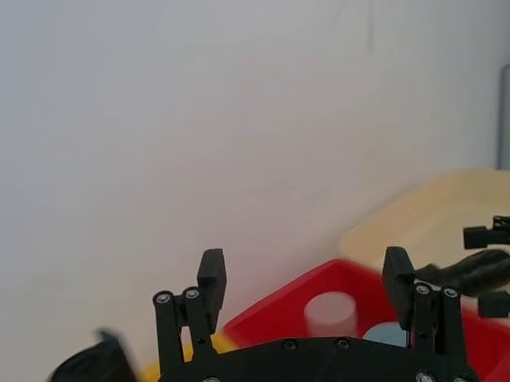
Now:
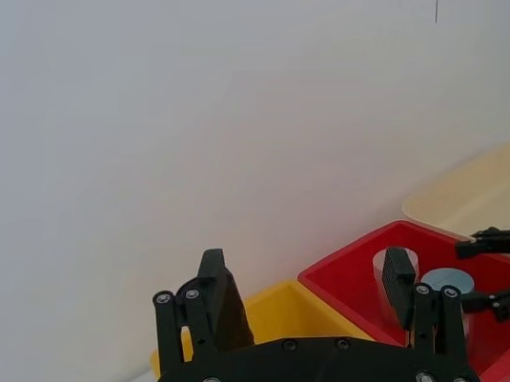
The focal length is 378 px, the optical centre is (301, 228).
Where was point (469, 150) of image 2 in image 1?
[407, 181]
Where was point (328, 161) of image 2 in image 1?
[258, 196]
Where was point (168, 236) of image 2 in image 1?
[62, 288]
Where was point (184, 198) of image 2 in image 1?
[83, 242]
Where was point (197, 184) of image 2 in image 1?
[100, 225]
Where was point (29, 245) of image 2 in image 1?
out of view
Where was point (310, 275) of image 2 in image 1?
[238, 325]
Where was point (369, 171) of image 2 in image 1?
[304, 206]
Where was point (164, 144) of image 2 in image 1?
[55, 179]
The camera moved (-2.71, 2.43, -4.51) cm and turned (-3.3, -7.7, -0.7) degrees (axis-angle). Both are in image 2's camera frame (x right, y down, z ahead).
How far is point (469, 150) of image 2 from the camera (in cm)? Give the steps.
In image 1: (407, 181)
Lens distortion: small
Corrected for the turn = (407, 181) rotated by (3.3, 7.7, 0.7) degrees = (466, 157)
Parallax in y = 157 - 150 = 7 px, too small to triangulate
Depth by eye: about 70.1 cm
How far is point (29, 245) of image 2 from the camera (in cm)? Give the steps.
In image 1: out of view, so can't triangulate
Depth by eye: about 36.9 cm
